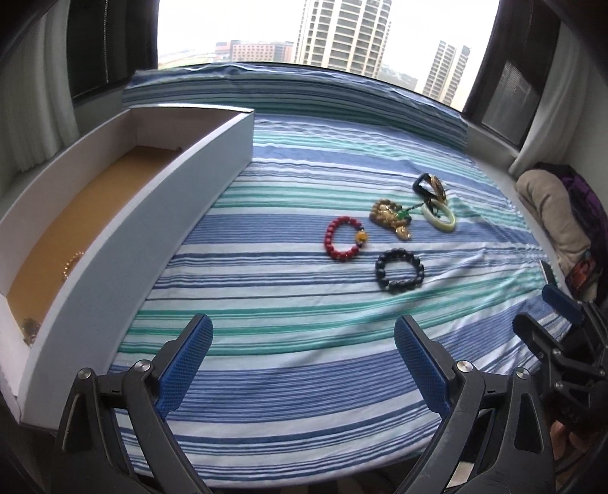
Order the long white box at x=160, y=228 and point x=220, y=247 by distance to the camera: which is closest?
The long white box at x=160, y=228
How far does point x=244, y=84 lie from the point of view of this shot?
51 centimeters
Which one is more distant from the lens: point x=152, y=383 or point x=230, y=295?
Point x=230, y=295
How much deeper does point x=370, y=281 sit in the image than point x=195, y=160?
4 centimeters
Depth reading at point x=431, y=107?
61 centimeters
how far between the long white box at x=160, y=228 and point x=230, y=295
10 centimeters
